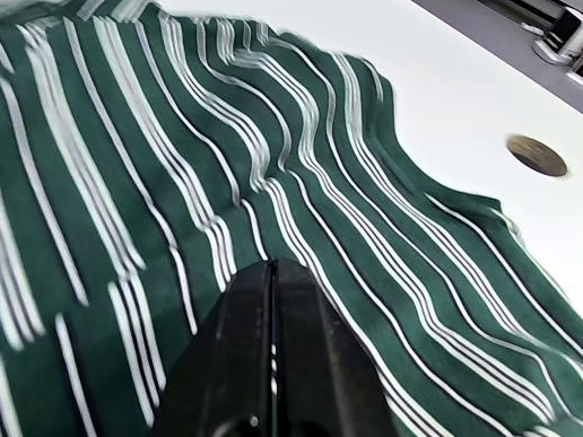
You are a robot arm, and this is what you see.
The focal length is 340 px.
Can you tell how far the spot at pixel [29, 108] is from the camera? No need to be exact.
17 centimetres.
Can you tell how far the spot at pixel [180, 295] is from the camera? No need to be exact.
13 centimetres.
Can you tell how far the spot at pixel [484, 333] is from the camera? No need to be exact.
16 centimetres.
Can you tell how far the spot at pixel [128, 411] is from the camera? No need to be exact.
11 centimetres.
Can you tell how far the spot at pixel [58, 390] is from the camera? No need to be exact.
11 centimetres.
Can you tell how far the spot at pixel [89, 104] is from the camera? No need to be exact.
18 centimetres.
